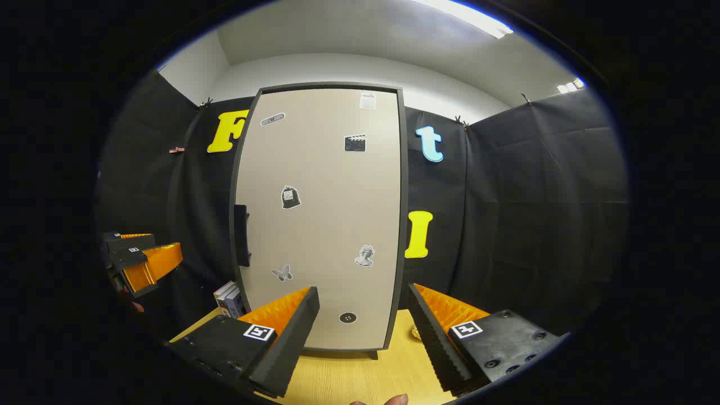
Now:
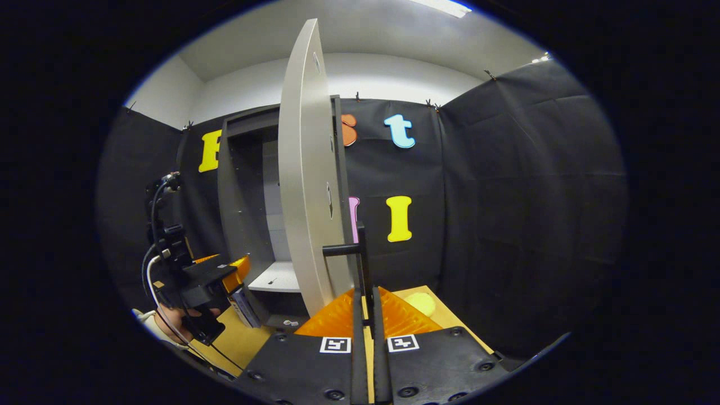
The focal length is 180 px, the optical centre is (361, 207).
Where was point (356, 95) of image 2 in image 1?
hidden
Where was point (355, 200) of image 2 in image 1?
hidden
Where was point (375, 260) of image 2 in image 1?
hidden
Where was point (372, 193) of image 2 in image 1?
hidden
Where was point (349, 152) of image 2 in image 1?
hidden
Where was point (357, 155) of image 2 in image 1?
hidden
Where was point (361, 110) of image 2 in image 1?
hidden
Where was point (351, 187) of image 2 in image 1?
hidden
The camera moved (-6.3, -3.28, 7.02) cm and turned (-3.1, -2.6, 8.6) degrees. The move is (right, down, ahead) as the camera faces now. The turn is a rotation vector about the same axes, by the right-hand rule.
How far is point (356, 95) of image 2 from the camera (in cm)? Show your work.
In image 1: hidden, so can't triangulate
Depth ≈ 96.3 cm
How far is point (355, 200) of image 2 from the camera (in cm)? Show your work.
In image 1: hidden, so can't triangulate
Depth ≈ 95.1 cm
